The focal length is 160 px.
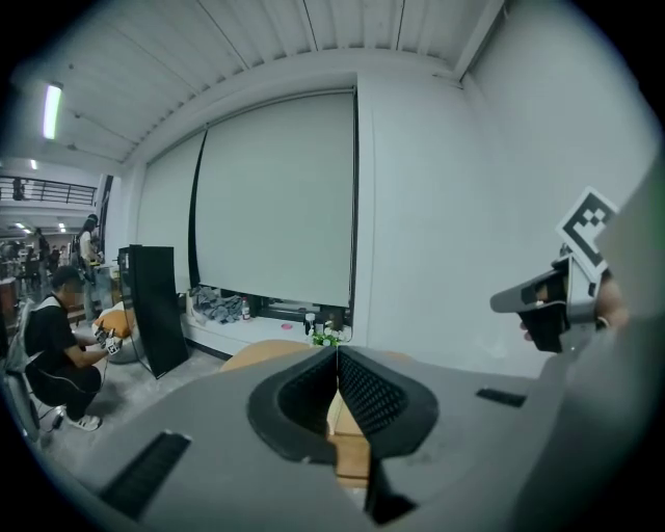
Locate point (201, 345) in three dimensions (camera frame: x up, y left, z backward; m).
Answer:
(-0.792, 1.342, -1.195)

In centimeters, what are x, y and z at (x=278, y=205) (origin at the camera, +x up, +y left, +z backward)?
(48.9, 44.0, -115.6)

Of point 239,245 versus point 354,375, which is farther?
point 239,245

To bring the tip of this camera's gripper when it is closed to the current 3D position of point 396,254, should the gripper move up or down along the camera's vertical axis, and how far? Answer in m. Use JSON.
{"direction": "up", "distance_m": 0.132}

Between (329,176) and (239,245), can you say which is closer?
(329,176)

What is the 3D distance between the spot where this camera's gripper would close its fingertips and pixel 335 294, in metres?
1.036

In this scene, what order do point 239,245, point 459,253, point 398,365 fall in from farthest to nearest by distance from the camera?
point 239,245
point 459,253
point 398,365

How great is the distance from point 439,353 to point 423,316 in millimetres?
353

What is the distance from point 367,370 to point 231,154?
6.338ft

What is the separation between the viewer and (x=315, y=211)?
3.658 feet

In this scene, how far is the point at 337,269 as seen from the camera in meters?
1.121

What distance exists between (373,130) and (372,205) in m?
0.561

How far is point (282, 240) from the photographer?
3.862 feet

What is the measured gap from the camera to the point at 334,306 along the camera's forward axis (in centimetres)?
116.2

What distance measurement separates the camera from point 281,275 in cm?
120.5

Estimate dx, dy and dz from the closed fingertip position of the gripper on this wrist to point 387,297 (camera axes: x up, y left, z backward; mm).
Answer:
(-140, -321, -837)

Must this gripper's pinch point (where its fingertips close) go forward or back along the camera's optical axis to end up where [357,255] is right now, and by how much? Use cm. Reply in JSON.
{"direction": "forward", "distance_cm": 83.6}

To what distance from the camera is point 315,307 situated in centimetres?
139.1

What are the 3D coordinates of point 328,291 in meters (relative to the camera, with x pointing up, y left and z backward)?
(-0.181, 0.042, -1.141)

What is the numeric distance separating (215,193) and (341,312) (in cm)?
164.0

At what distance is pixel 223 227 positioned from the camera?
1.273 metres

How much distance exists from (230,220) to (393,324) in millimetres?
1588

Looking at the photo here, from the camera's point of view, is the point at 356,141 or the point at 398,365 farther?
the point at 356,141

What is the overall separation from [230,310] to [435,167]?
200.2cm

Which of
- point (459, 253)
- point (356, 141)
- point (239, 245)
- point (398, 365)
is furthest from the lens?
point (239, 245)

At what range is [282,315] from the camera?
1.362 meters

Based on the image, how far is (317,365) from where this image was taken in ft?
0.257
